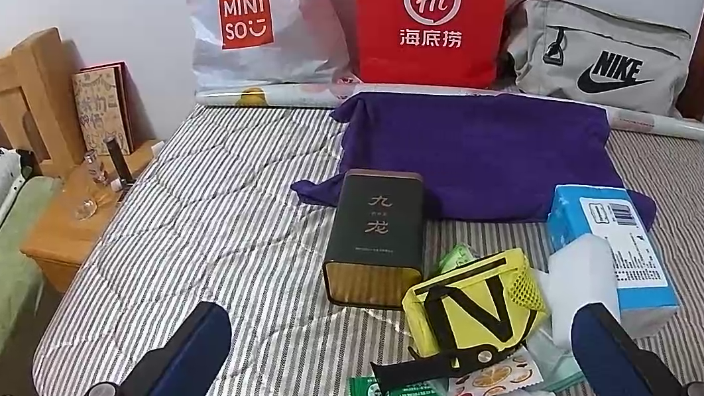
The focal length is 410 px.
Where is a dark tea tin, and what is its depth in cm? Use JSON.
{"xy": [376, 237], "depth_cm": 33.4}
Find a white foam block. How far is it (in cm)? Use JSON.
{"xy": [582, 280], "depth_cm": 28.5}
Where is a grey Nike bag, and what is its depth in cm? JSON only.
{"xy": [602, 61], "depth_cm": 57.9}
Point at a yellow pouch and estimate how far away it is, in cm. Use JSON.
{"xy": [476, 313], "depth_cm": 29.9}
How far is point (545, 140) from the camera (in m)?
0.550
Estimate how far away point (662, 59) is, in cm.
57.3
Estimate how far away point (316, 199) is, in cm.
44.6
